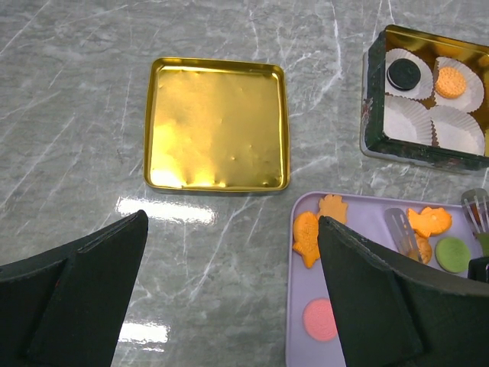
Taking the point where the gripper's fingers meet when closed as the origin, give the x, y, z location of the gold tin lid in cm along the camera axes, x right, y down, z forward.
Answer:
(-2.8, -9.5, 23.3)
